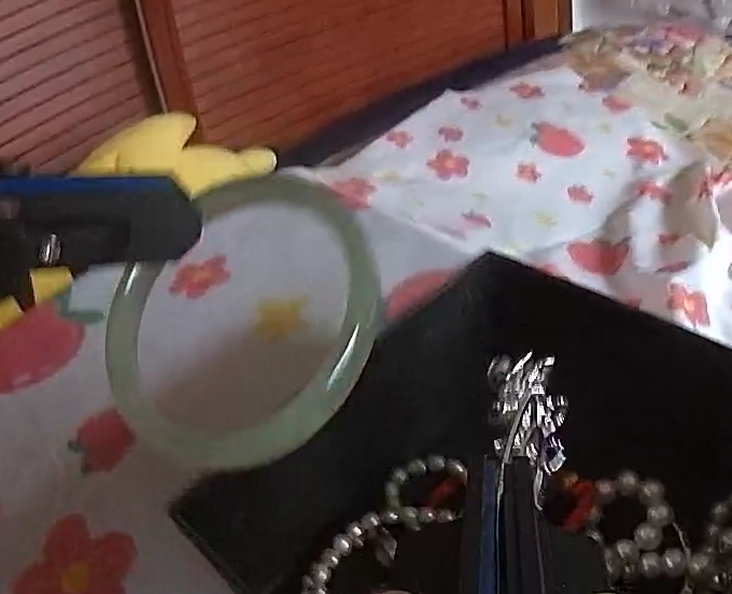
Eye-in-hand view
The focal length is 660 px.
point x=374, y=363 vs point x=692, y=156 nearer camera - point x=374, y=363
nearer of point x=529, y=303 and point x=479, y=14 - point x=529, y=303
point x=273, y=390 observed depth - 263 millimetres
point x=405, y=350 depth value - 195 millimetres
point x=529, y=303 distance from point x=692, y=156 - 803 millimetres
d(point x=479, y=14, point x=405, y=152) - 498 millimetres
3D dist point x=273, y=390 to point x=405, y=350 - 86 millimetres
